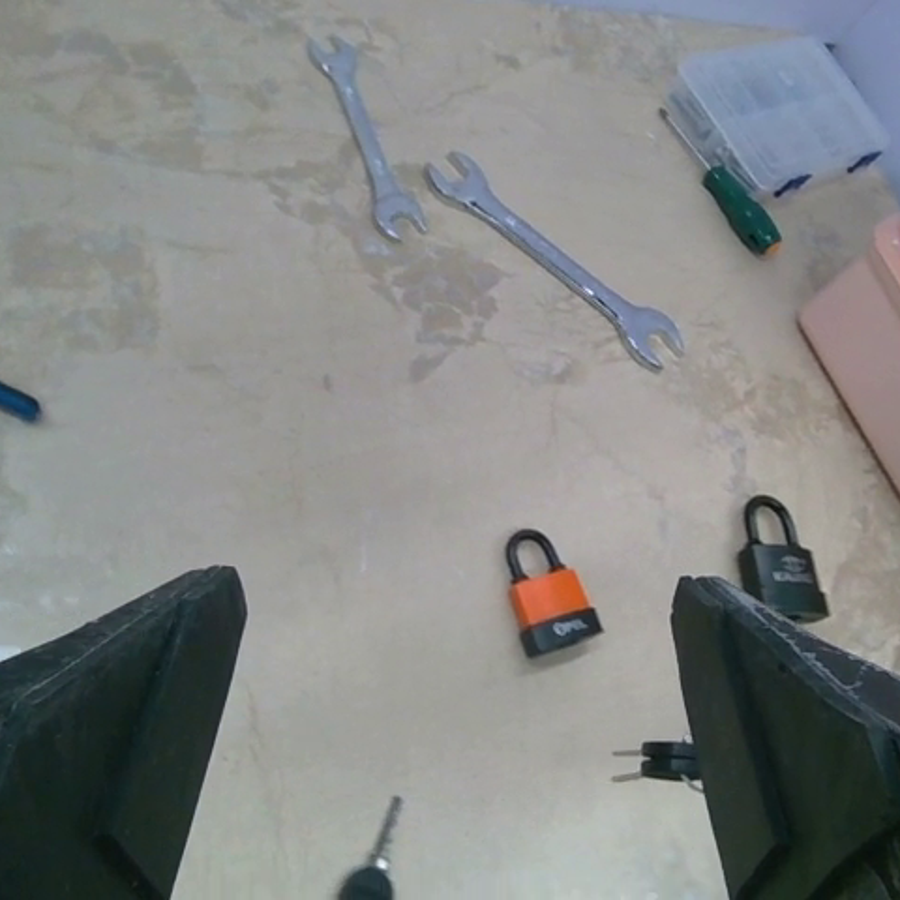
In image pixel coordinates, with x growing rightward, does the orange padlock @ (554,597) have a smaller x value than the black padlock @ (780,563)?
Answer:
yes
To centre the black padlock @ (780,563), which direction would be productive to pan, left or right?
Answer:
right
